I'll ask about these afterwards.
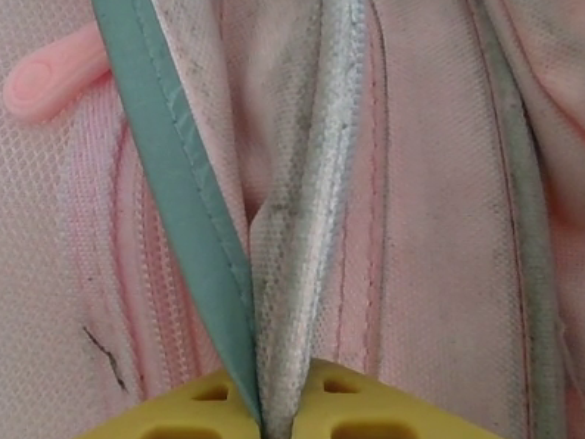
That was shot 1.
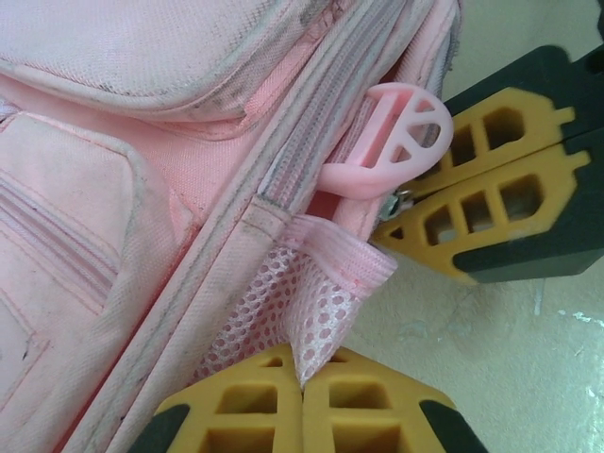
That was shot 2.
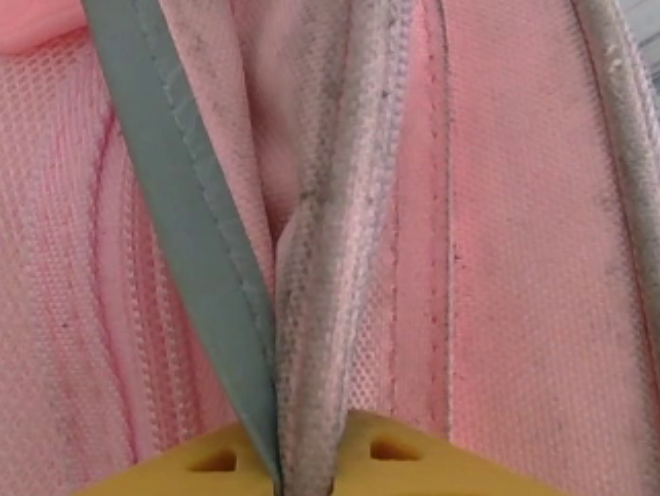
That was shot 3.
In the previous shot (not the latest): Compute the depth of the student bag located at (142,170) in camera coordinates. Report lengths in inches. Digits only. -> 4.3
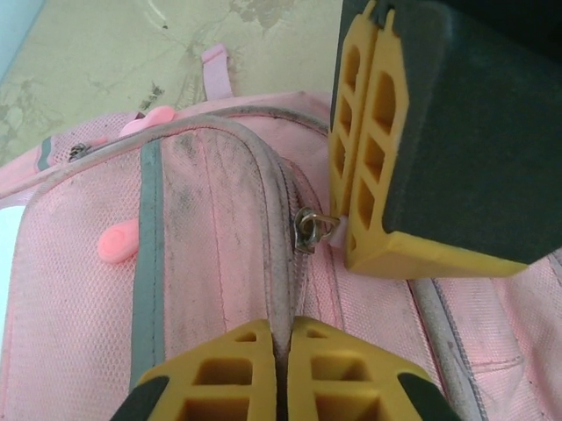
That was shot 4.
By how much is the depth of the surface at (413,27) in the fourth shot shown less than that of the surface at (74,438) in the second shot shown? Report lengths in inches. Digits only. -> 1.1
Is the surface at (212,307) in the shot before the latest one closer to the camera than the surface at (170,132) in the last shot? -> yes
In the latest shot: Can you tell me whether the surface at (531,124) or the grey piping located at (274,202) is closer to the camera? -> surface at (531,124)
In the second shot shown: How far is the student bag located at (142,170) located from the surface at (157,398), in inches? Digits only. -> 2.5
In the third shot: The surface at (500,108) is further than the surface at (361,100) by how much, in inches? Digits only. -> 1.2
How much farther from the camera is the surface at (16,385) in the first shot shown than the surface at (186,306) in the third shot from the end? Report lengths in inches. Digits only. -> 1.7
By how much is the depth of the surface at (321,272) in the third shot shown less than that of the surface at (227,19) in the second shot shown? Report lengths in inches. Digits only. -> 1.4
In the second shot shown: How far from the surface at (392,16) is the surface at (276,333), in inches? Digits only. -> 3.7
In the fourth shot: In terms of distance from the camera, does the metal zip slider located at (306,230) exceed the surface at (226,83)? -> no
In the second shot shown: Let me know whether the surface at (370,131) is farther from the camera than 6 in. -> no
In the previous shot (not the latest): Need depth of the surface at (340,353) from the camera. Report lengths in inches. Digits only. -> 3.3
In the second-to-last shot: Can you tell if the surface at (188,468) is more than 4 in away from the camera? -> no
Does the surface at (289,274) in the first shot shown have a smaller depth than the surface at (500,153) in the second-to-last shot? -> yes
